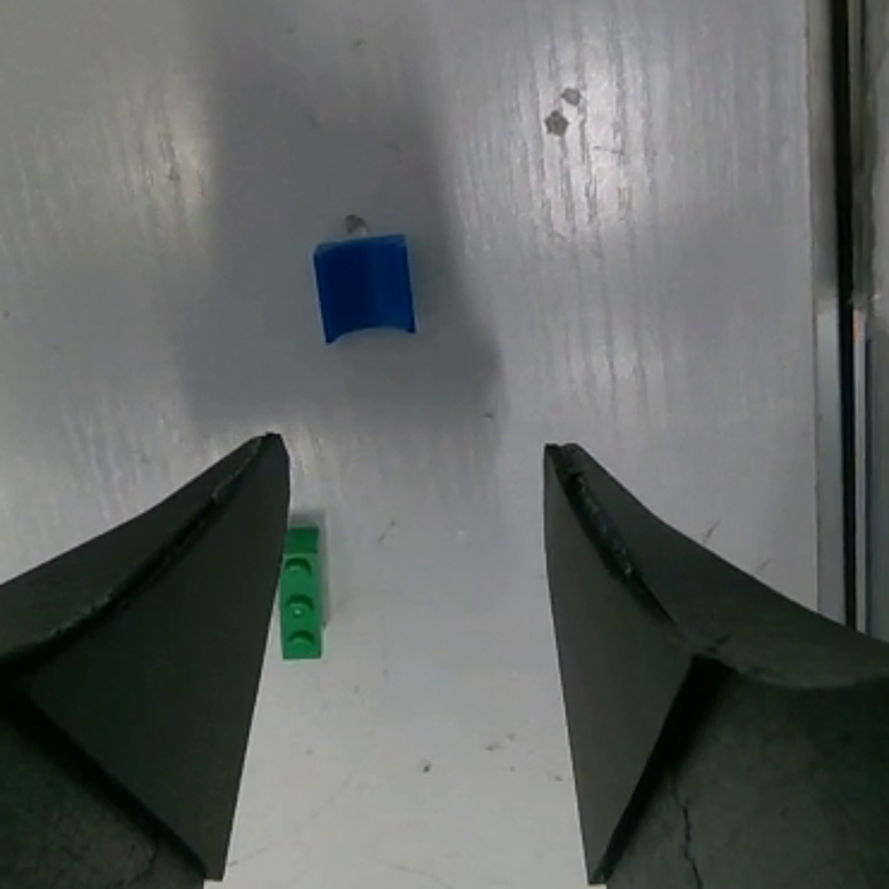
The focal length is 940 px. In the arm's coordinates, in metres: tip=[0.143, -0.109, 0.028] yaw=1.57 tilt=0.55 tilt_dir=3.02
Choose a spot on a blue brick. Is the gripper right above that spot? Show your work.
Blue brick: at (363, 286)
Where the gripper would land: (408, 393)
Gap right in the picture ≈ -0.008 m
Gap up in the picture ≈ 0.022 m
Picture right, in the arm's axes = (cos(yaw), sin(yaw)) = (cos(1.57), sin(1.57)) = (0.001, 1.000)
Picture up, in the arm's axes = (-sin(yaw), cos(yaw)) = (-1.000, 0.001)
Move = gap right * picture right + gap up * picture up = -0.008 * (0.001, 1.000) + 0.022 * (-1.000, 0.001) = (-0.022, -0.008) m
Target = tip + move = (0.143, -0.109) + (-0.022, -0.008) = (0.121, -0.117) m
Length of the move = sqrt((-0.022)^2 + (-0.008)^2) = 0.023 m
Lined up (within 0.02 m)? 0.023 >= 0.02, so no
